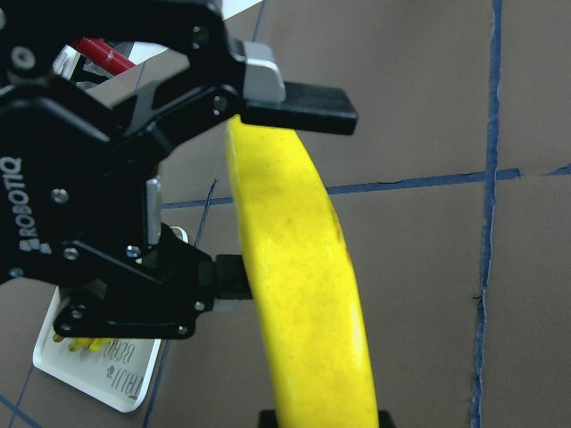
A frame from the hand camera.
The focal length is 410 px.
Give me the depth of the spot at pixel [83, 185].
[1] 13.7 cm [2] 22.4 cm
1
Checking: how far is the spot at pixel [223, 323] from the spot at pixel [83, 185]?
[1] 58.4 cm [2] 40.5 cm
2
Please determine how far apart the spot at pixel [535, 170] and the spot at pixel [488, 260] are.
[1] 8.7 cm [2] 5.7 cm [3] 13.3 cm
1
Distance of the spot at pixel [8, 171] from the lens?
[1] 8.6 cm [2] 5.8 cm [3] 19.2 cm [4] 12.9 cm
4
